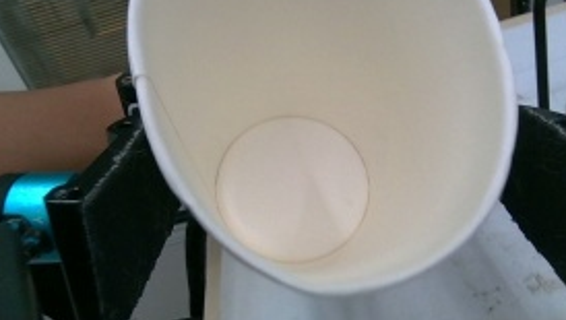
Is the separation between the point at 155,48 and the camera under 8.6 centimetres? Yes or no?
no

quick check: the point at 13,135 or the point at 145,93 closer to cam?
Closer: the point at 145,93

Measure the point at 7,215 to the point at 155,48, straight line. A rough figure will do.
Around 5 centimetres.

Which of these is closer to the viewer: the point at 7,215 or the point at 234,184?
The point at 7,215 sits closer.

How much further away from here is the point at 550,15 than the point at 486,254? A rough figure will do.
It's 30 centimetres farther away.

Work out how far the point at 13,135 is from the point at 234,184. A rough figure will do.
The distance is about 25 centimetres.

